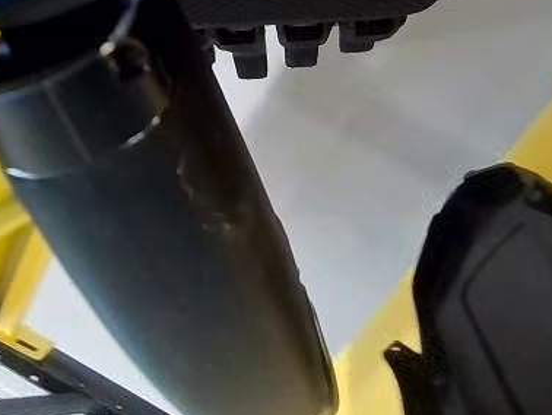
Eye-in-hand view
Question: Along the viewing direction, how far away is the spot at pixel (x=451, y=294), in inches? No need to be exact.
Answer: 11 inches

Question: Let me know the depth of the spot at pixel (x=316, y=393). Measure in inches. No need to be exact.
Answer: 3 inches

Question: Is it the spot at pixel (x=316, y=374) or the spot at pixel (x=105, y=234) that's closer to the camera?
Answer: the spot at pixel (x=105, y=234)

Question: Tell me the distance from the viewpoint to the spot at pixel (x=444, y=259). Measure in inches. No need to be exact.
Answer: 12 inches

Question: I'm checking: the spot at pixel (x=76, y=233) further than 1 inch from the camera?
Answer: yes

